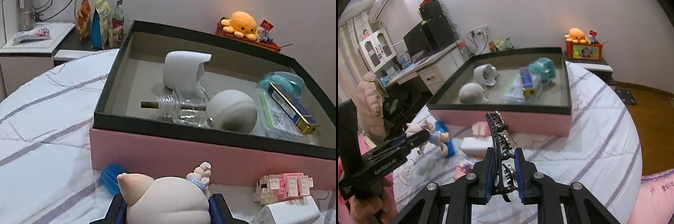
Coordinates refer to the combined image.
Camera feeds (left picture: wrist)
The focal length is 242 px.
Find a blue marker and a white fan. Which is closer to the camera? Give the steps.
Blue marker: at (109, 180), depth ≈ 17.8 cm
White fan: at (186, 71), depth ≈ 26.9 cm
Depths: 17.8 < 26.9
Closer to the camera: blue marker
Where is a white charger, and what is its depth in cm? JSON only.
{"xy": [285, 219], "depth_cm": 15.2}
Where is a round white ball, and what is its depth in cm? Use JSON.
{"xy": [232, 116], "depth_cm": 18.7}
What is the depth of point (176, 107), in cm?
24.0
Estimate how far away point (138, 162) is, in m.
0.188
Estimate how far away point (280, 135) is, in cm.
22.6
